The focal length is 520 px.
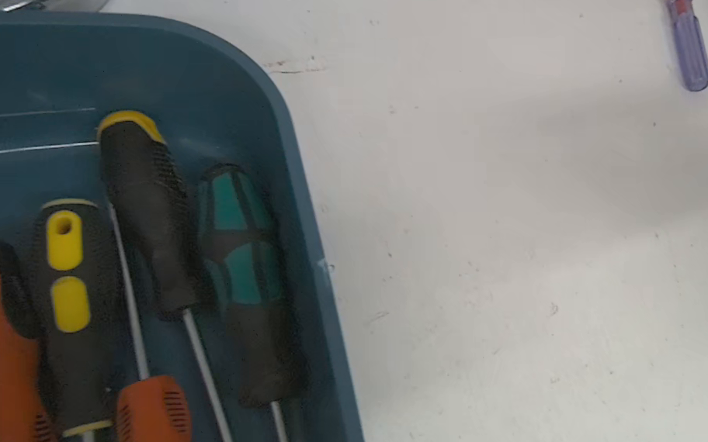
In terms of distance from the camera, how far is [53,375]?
23.7 centimetres

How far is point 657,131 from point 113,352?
34.5 cm

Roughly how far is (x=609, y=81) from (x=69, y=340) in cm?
33.9

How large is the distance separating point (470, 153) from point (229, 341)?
162 mm

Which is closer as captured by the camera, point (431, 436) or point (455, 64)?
point (431, 436)

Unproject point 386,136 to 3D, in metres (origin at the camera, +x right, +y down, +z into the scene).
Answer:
(0.022, -0.045, 0.310)

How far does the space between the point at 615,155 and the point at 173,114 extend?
26.3cm

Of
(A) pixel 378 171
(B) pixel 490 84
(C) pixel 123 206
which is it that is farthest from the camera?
(B) pixel 490 84

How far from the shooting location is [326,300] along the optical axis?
205mm

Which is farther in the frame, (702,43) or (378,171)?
(702,43)

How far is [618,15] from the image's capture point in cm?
37.4

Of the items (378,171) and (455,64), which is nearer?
(378,171)

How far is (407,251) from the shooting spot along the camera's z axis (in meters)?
0.287

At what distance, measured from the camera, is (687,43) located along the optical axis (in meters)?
0.358

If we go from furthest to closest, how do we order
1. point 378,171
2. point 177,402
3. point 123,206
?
1. point 378,171
2. point 123,206
3. point 177,402

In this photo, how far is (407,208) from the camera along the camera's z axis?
0.296 metres

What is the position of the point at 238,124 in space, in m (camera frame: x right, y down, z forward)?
(-0.049, -0.041, 0.266)

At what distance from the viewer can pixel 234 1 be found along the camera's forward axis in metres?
0.329

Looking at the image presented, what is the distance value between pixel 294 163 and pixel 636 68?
285 mm

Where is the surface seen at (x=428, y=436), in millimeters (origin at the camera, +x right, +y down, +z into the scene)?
(38, 99, 256)

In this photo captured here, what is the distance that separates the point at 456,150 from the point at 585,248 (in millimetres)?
98

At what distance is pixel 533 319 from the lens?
281 millimetres

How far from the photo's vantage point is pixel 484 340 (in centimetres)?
27.5
